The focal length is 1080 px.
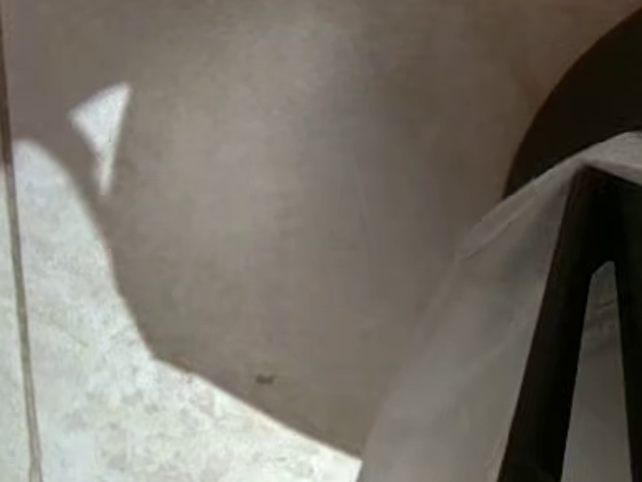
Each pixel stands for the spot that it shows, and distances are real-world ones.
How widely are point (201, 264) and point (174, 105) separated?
56mm

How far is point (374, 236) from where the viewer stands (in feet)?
1.273

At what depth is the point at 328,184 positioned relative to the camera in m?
0.380

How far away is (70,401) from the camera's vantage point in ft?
1.301

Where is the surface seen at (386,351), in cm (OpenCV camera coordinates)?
(2.3, 4.1, 40.3)

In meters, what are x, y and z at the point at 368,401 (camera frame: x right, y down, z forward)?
(0.017, 0.060, 0.409)

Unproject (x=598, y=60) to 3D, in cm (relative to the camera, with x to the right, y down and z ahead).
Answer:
(9.3, -6.2, 35.9)

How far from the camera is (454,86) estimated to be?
37.3cm

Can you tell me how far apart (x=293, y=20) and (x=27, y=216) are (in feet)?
0.350

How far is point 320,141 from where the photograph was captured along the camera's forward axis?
37.5cm

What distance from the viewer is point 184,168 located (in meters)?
0.373

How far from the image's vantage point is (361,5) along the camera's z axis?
361 millimetres

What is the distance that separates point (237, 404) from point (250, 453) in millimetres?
21

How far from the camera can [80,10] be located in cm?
35.4

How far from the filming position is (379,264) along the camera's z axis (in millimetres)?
392

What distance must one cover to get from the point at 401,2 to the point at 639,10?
0.084m
